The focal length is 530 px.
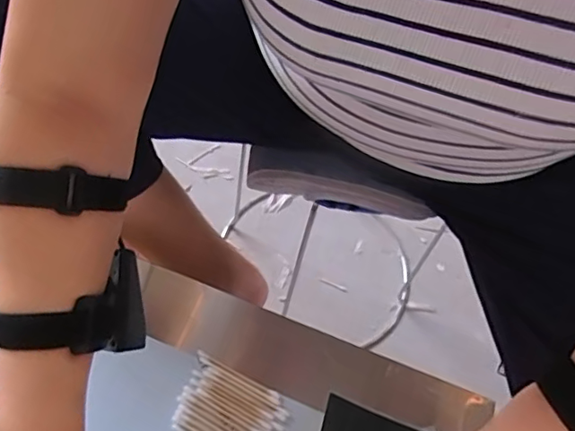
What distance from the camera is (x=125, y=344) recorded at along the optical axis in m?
0.357

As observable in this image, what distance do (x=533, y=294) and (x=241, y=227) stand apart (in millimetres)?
617

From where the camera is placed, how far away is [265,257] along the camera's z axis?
1.013 metres

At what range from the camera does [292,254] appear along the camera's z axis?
1.010 meters

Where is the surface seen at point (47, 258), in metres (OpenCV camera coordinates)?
(-0.137, 0.025, 0.288)

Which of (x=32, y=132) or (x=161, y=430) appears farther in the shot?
(x=161, y=430)

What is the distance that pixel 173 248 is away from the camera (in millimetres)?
561

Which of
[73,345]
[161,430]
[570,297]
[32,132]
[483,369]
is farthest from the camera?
[483,369]

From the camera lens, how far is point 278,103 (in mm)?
474

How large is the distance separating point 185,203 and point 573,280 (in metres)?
0.362

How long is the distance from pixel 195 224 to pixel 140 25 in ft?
1.065

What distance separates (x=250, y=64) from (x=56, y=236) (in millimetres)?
242

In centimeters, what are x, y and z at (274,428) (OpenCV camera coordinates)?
(-1.2, 16.2, 41.5)

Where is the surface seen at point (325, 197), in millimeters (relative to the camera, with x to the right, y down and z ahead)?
(38, -20, 579)

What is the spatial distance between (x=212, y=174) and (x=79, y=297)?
2.689 feet

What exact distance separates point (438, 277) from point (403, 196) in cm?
51.0

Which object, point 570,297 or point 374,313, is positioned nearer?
point 570,297

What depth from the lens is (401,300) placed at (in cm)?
99.8

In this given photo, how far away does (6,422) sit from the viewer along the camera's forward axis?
0.943 ft

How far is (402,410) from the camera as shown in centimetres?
70.4

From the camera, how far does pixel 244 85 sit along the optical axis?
1.514 feet

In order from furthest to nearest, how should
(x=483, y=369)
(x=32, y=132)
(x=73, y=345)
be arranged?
(x=483, y=369)
(x=73, y=345)
(x=32, y=132)

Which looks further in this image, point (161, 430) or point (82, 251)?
point (161, 430)
